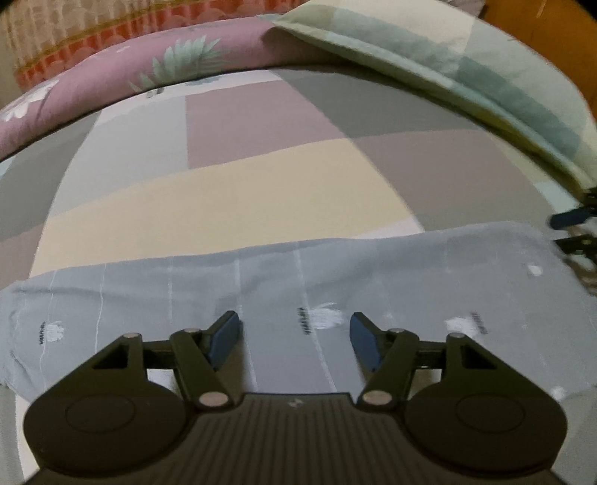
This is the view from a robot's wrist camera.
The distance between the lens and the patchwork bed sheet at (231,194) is 9 inches.
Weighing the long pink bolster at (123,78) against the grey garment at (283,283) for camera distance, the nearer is the grey garment.
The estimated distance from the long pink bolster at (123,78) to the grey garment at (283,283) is 20 inches.
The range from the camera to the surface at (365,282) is 7 inches.
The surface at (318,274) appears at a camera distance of 7 inches.
